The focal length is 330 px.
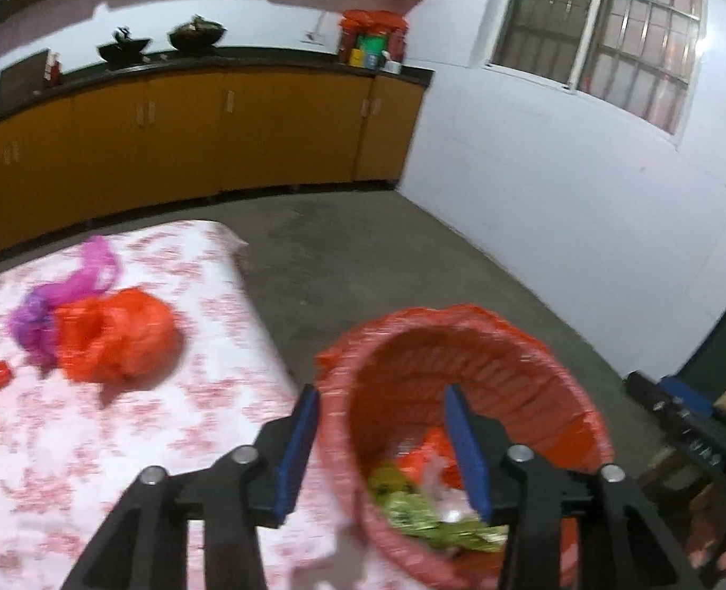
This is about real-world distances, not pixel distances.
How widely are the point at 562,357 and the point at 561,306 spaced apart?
0.305 meters

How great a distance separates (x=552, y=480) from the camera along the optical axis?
0.058 meters

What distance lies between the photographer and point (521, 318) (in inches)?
48.85

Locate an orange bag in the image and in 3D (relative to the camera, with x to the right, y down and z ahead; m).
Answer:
(115, 338), at (-0.179, 0.028, 0.182)

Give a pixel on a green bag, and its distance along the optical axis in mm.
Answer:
(427, 519), 283 mm

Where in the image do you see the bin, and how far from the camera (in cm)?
(518, 338), 33.1 cm

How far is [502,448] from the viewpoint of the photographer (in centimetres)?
7.6

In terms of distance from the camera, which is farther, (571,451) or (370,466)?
(370,466)

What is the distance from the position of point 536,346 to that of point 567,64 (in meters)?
1.671

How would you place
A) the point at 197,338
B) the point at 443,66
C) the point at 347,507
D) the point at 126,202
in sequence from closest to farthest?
the point at 347,507, the point at 197,338, the point at 126,202, the point at 443,66

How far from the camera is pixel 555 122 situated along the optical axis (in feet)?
3.641

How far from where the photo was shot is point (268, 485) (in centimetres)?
6.5

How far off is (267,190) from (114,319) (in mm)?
1669

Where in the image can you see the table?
(120, 471)

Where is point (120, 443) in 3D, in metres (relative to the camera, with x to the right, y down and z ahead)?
(-0.174, 0.100, 0.164)

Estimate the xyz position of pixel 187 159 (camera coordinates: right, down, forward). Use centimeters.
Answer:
(-84.4, -65.5, 129.8)

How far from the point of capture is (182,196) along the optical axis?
139.9 cm

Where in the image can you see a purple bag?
(62,301)

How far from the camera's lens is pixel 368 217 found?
66.98 inches

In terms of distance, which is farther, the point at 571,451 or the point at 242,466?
the point at 571,451

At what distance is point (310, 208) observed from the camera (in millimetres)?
1657

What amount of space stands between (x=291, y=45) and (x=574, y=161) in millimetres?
1758
